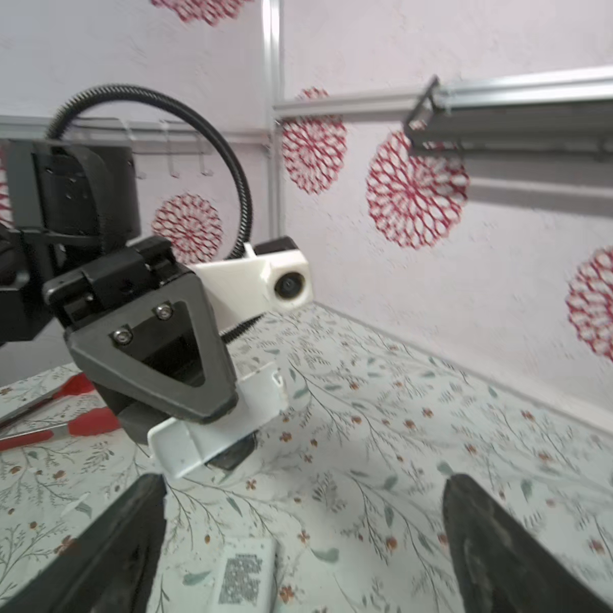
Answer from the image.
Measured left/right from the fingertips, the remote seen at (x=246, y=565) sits 0.05 m to the left.
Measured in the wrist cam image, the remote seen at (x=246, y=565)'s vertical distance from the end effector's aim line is 0.25 m down.
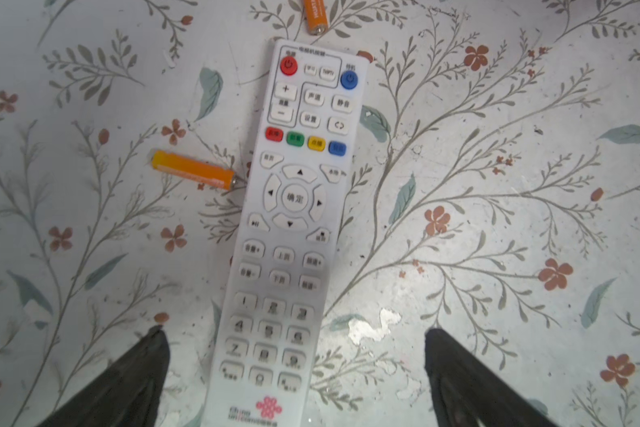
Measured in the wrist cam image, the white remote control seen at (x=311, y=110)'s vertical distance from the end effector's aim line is 0.06 m up.
